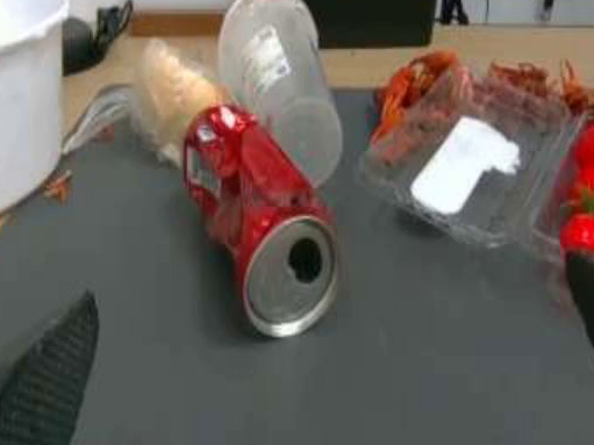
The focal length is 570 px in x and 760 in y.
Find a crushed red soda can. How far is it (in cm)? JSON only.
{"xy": [259, 207], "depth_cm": 27.6}
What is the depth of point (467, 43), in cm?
72.7
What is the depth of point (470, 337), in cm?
29.1
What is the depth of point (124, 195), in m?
0.407
